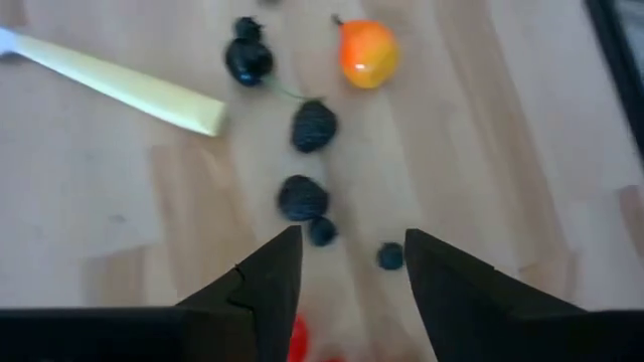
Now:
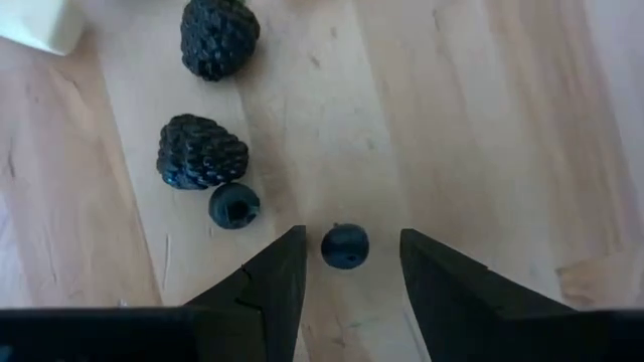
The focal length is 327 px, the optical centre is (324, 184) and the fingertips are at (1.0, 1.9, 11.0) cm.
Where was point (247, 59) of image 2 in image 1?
[329, 140]
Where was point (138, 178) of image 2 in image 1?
[255, 214]
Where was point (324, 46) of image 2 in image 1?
[373, 130]
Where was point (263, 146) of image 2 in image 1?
[336, 193]
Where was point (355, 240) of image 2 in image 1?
[396, 253]
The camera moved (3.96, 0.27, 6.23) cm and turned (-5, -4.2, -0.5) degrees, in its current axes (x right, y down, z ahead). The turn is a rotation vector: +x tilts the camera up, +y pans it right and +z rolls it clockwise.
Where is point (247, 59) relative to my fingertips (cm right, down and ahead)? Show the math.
Same point in image 1: (329, 140)
Lens distortion: small
With the camera's turn undone = (329, 140) rotated by (5, 4.2, 0.5) degrees = (354, 110)
Parallax in x = 354 - 247 = 107 px
Pixels from centre = 354 - 324 = 30 px
Depth = (focal length * move right - pixels from centre * move ahead) / parallax = (327 * 3.96 - 30 * 6.23) / 107 = (1294.92 - 186.9) / 107 = 1108.02 / 107 = 10.4 cm
Right of the camera = (x - centre x) * depth / focal length = (247 - 324) * 10.4 / 327 = -2.4 cm
Down from the camera = (y - centre y) * depth / focal length = (59 - 184) * 10.4 / 327 = -4.0 cm
From the fingertips = (right, down, depth) - fingertips = (-2.4, -4.0, 10.4) - (1.0, 1.9, 11.0) = (-3.4, -5.9, -0.6) cm
If I closed now, would that point be between the fingertips? no
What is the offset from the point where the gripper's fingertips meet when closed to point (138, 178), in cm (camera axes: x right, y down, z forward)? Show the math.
Same point in image 1: (255, 214)
Lens distortion: small
With the camera's turn undone = (255, 214) rotated by (5, 4.2, 0.5) degrees = (280, 185)
Parallax in x = 280 - 138 = 142 px
Pixels from centre = 280 - 324 = -44 px
Depth = (focal length * move right - pixels from centre * move ahead) / parallax = (327 * 3.96 - (-44) * 6.23) / 142 = (1294.92 - (-274.12)) / 142 = 1569.04 / 142 = 11.0 cm
Right of the camera = (x - centre x) * depth / focal length = (138 - 324) * 11.0 / 327 = -6.3 cm
Down from the camera = (y - centre y) * depth / focal length = (178 - 184) * 11.0 / 327 = -0.2 cm
From the fingertips = (right, down, depth) - fingertips = (-6.3, -0.2, 11.0) - (1.0, 1.9, 11.0) = (-7.3, -2.1, 0.0) cm
If I closed now, would that point be between the fingertips? no
